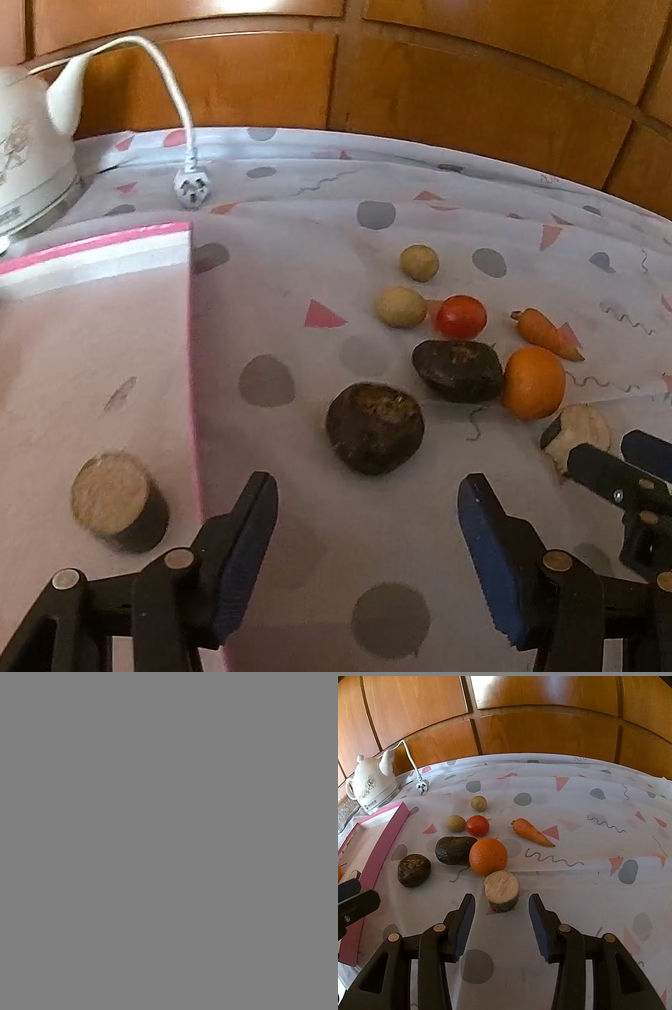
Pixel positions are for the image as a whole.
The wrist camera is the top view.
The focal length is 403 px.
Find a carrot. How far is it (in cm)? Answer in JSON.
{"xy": [545, 331], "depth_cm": 25.0}
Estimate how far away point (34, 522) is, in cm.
12.6
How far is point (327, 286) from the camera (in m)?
0.251
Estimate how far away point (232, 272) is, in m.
0.246
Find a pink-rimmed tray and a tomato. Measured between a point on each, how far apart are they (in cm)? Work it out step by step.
Pink-rimmed tray: pixel (43, 337), depth: about 18.9 cm
Tomato: pixel (460, 317), depth: about 23.2 cm
Difference in the image plane: about 25.6 cm
Depth difference = 23.2 - 18.9 = 4.3 cm
Straight-line distance = sqrt(difference in the image plane^2 + depth difference^2) = sqrt(25.6^2 + 4.3^2) = 26.0 cm
